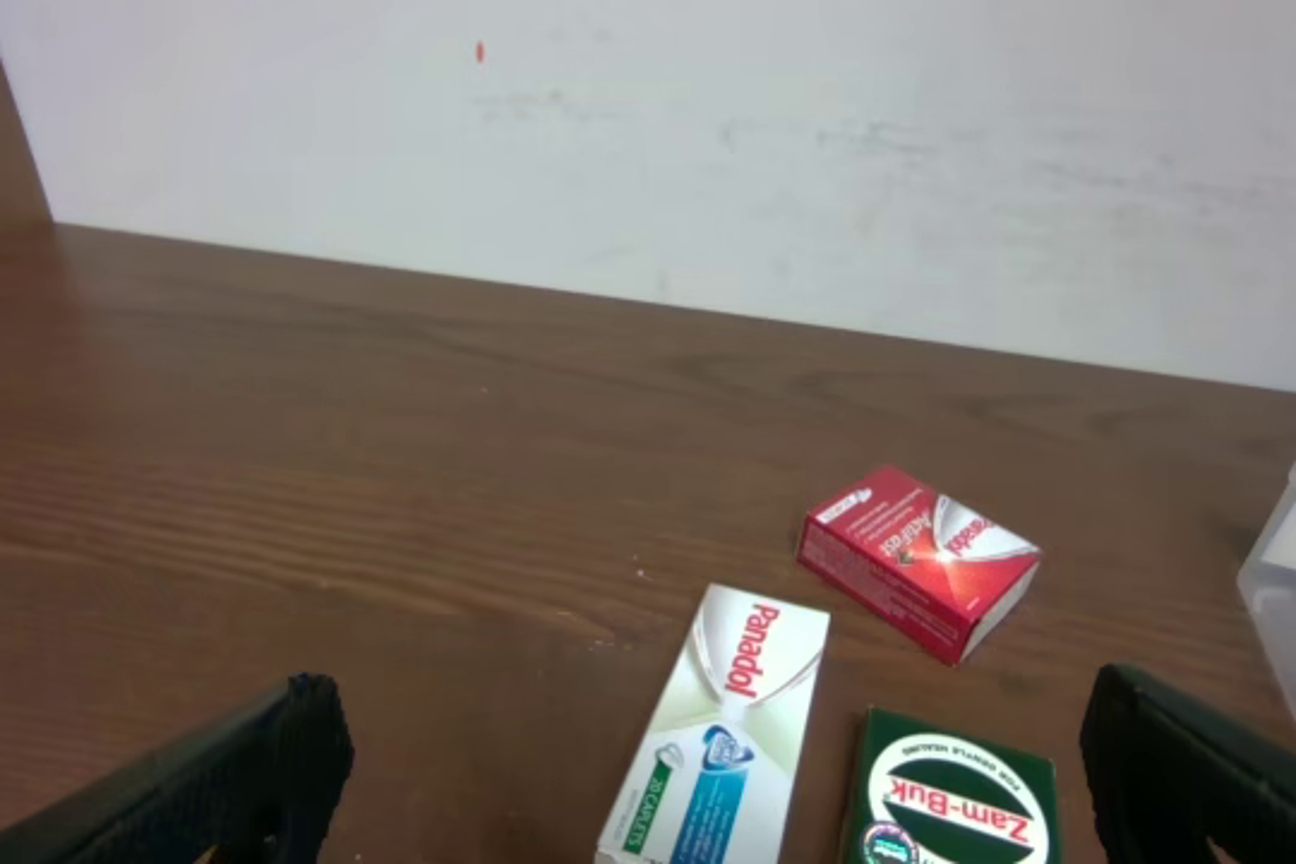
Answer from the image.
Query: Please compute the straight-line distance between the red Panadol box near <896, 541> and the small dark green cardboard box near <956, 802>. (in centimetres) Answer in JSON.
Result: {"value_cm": 12.3}
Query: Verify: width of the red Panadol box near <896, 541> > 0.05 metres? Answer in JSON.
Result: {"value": true}
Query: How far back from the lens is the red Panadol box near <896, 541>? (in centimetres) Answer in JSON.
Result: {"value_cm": 34.6}
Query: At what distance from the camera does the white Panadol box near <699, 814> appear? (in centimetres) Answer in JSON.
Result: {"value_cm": 23.1}
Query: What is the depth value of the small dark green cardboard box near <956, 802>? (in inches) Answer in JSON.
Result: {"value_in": 9.7}
